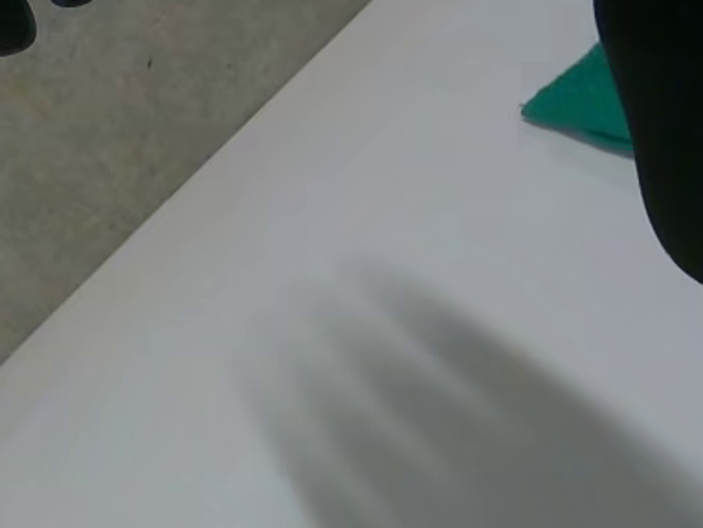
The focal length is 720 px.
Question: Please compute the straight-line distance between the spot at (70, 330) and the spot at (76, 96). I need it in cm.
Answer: Roughly 20.2 centimetres.

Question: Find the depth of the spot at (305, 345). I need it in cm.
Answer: 34.7 centimetres.

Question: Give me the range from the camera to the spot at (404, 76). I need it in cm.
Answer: Estimated at 49.3 centimetres.

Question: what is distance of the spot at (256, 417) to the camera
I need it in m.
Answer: Roughly 0.335 metres.

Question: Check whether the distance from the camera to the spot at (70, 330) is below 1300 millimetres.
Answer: Yes

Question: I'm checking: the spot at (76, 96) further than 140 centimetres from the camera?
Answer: No

